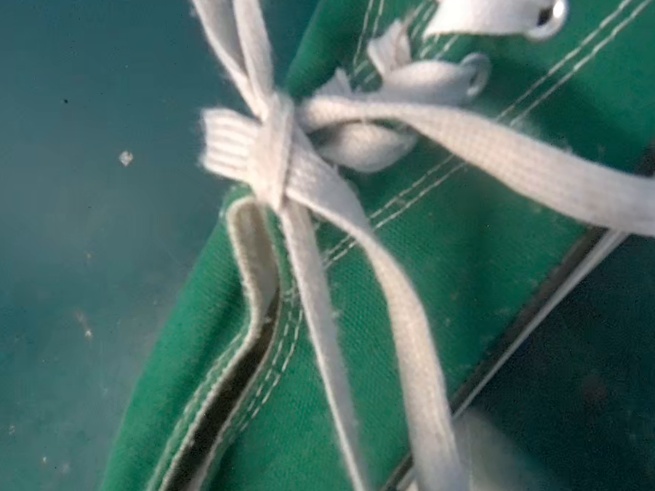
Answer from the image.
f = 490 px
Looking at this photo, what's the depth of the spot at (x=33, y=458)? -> Maybe 204 millimetres.
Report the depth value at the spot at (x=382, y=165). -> Approximately 98 millimetres.
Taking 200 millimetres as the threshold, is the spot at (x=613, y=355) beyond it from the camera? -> No
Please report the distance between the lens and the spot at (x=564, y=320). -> It's 117 millimetres away.
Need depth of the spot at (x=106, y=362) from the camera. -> Depth: 187 millimetres.
